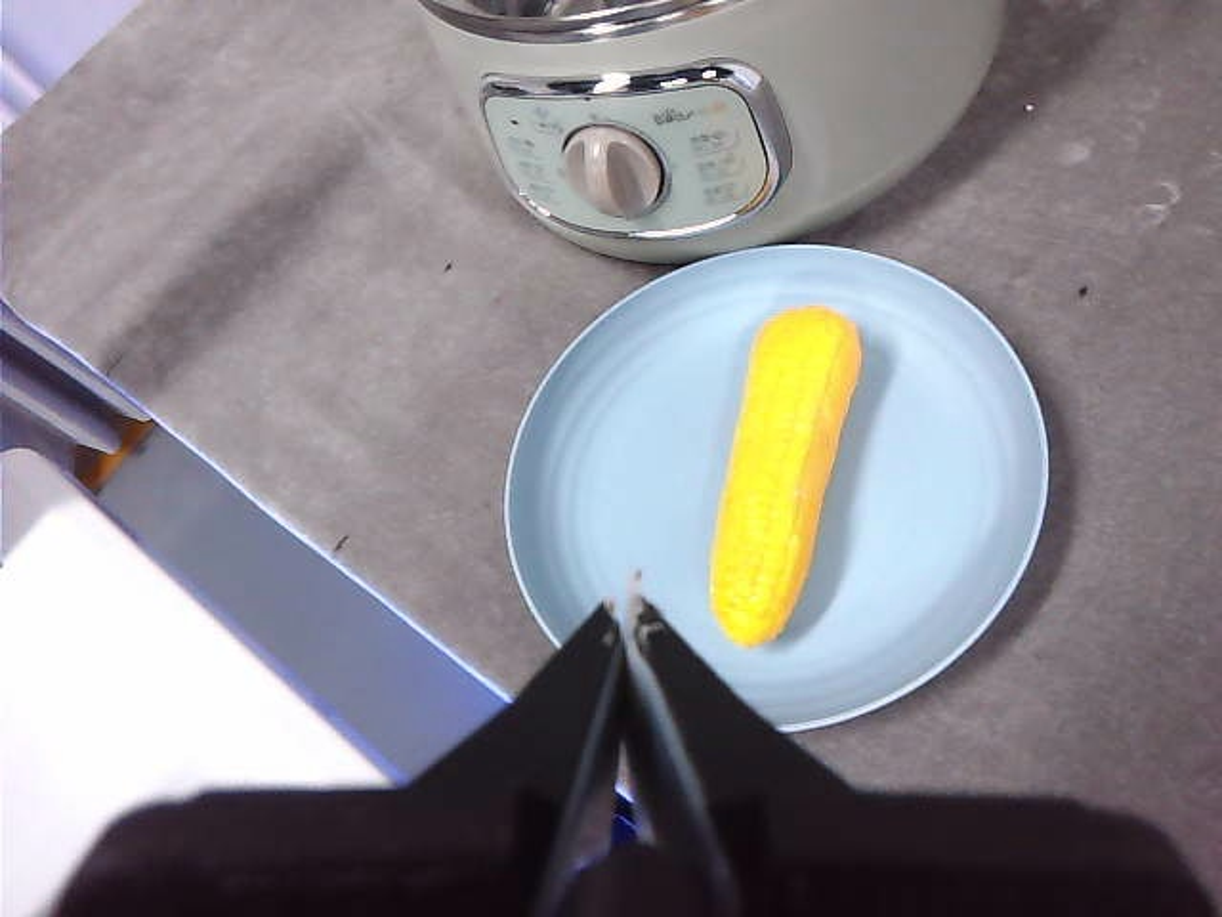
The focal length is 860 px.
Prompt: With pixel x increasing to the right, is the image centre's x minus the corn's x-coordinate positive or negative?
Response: negative

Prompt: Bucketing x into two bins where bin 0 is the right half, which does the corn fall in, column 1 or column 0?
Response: column 0

